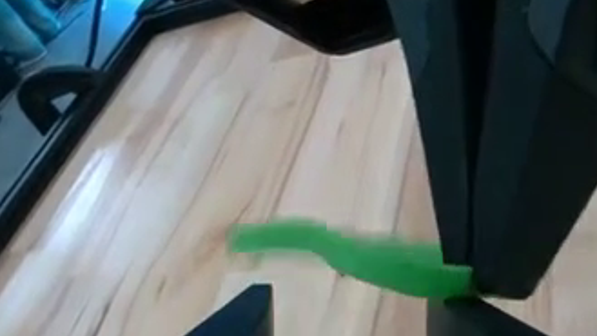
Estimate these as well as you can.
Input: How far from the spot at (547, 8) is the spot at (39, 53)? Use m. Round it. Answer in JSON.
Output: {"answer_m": 3.57}
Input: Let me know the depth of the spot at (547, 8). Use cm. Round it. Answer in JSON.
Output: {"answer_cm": 9}
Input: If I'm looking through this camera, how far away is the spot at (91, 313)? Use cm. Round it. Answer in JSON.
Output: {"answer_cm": 36}
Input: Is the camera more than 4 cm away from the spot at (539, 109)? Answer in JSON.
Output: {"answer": true}
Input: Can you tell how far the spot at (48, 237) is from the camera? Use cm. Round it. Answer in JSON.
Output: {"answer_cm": 45}
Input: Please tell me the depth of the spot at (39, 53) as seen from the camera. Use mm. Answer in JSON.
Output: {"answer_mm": 3287}
